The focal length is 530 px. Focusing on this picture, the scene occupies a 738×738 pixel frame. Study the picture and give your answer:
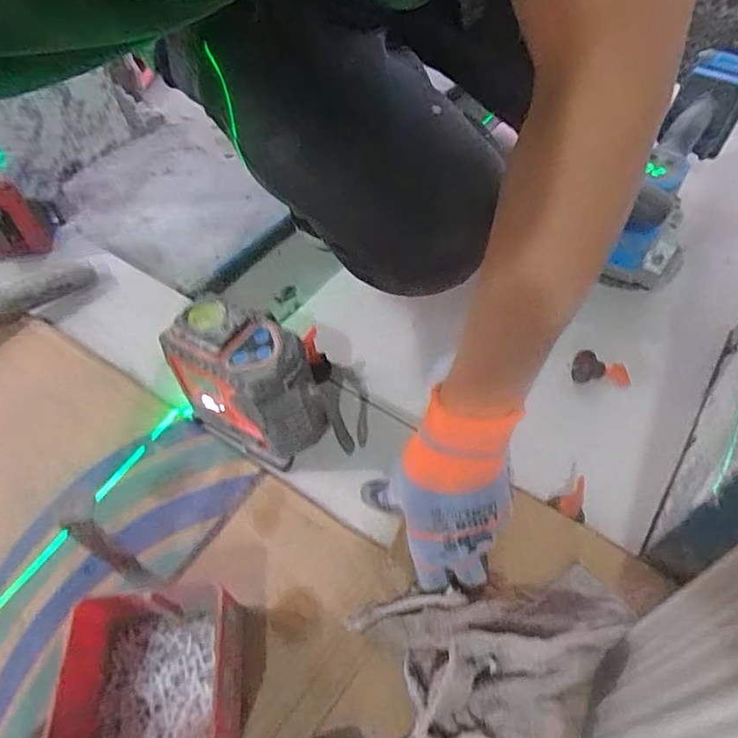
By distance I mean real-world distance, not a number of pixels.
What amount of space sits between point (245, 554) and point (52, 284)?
0.369 m

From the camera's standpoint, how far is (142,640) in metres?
0.371

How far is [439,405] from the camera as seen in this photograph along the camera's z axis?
0.348m

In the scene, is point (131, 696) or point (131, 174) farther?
point (131, 174)

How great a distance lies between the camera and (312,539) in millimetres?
415

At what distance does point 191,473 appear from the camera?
45.6 cm

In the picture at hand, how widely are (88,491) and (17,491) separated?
0.060 m

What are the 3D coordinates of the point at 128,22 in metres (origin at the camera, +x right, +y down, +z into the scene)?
(-0.104, -0.150, 0.243)

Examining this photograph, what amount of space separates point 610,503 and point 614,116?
0.306 meters

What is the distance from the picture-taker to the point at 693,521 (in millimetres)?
370

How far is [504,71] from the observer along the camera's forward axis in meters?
0.520

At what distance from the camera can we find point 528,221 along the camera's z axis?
293 mm

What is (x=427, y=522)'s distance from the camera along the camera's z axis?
36.2 centimetres

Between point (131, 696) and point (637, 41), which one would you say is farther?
point (131, 696)

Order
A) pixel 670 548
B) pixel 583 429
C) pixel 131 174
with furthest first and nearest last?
pixel 131 174 → pixel 583 429 → pixel 670 548

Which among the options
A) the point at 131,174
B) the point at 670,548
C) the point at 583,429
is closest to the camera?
the point at 670,548

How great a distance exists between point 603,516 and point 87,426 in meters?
0.452

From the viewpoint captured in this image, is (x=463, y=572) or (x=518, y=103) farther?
(x=518, y=103)

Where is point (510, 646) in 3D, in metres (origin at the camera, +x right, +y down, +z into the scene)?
(0.086, 0.169, 0.314)

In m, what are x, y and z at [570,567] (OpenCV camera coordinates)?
(0.151, 0.149, 0.390)

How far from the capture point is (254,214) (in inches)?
28.29

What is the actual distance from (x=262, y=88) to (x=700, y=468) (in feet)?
1.367

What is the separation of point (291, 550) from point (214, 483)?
0.091m
